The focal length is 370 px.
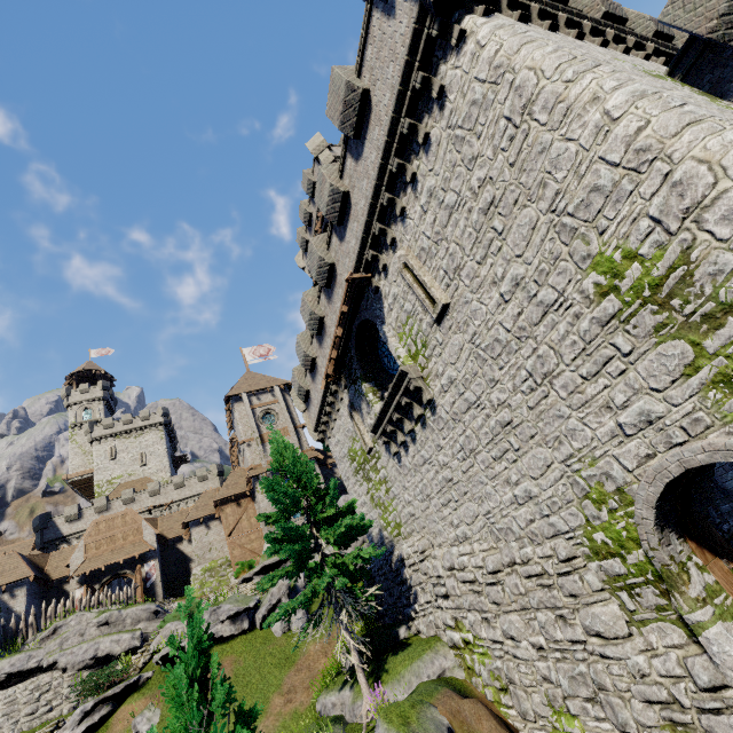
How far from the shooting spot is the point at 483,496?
10203mm

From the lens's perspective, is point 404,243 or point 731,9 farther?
point 404,243

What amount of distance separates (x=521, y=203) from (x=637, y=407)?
4413 millimetres

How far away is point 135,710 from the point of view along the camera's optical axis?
16.5 metres

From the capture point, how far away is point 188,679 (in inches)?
202

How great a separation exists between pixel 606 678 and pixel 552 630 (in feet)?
4.02

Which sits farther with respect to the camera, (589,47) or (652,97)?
(589,47)

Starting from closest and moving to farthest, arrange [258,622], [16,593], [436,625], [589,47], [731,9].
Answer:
[731,9] < [589,47] < [436,625] < [258,622] < [16,593]

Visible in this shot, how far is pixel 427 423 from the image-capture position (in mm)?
12008

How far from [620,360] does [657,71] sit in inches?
294

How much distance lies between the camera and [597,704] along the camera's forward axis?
24.3 ft

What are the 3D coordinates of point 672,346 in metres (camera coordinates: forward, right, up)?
(5.59, 4.68, 0.31)

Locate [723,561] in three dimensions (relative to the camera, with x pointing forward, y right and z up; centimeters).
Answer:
(640, 623, -341)

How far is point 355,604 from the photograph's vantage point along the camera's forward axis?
42.2 ft

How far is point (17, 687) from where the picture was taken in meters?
20.4

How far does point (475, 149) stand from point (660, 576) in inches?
358

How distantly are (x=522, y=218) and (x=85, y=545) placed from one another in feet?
136

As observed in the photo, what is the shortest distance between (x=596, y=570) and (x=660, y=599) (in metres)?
1.14

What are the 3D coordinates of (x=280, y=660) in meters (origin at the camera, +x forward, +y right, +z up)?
(18.20, -4.29, -14.59)

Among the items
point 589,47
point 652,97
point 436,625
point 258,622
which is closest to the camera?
point 652,97

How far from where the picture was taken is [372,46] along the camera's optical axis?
1011 cm

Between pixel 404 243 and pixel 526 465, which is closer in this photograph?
pixel 526 465

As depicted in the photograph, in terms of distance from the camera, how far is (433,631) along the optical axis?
12.7 metres
